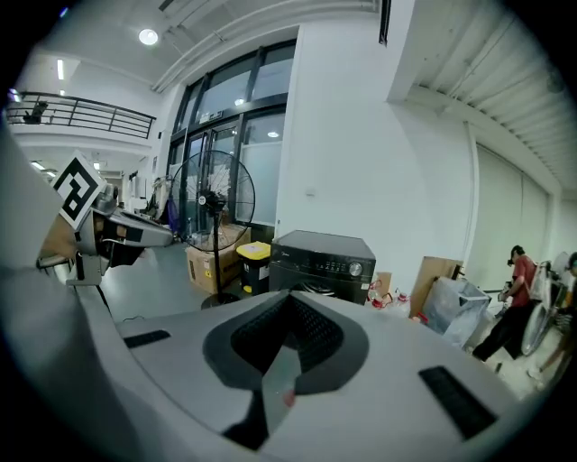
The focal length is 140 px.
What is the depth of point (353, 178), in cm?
126.5
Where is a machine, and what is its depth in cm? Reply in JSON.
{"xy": [324, 263], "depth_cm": 69.1}
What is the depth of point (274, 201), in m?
1.956
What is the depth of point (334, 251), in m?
0.714
